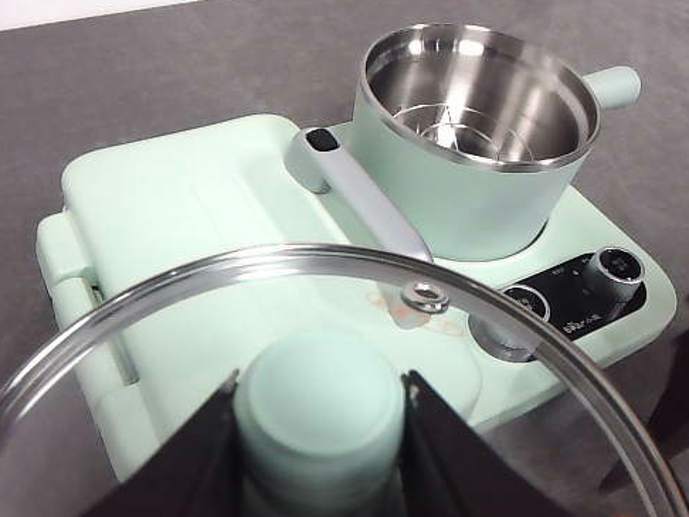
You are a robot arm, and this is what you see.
The flat hinged grill plate @ (197, 207) is less than 55 centimeters from camera, true?
=> yes
From where the camera sits, does the mint-green steamer pot @ (454, 193) lie nearer than the spot at (647, 70)?
=> yes
So how far is the mint-green steamer pot @ (454, 193) from the flat hinged grill plate @ (197, 207)?
=> I get 15.5 centimeters.
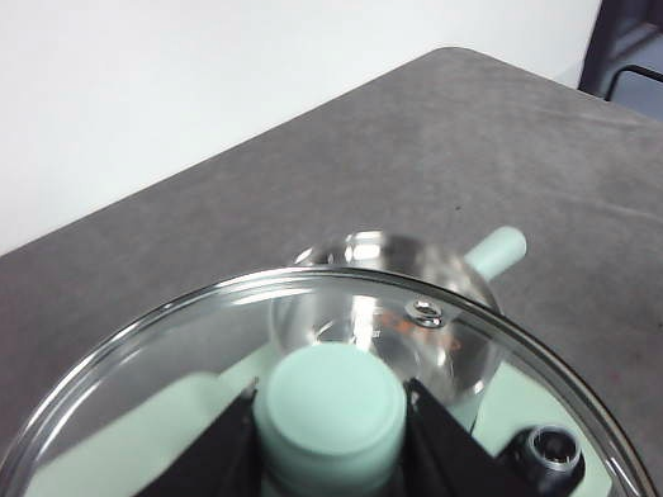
The lid @ (322, 429) is less than 6 centimeters from camera, true?
=> no
From where the camera sits, does the spot at (5, 189) lie nearer than the spot at (251, 388)?
=> no
So how far is the spot at (484, 254) from the lid @ (322, 429)?
=> I get 37.6 centimeters.
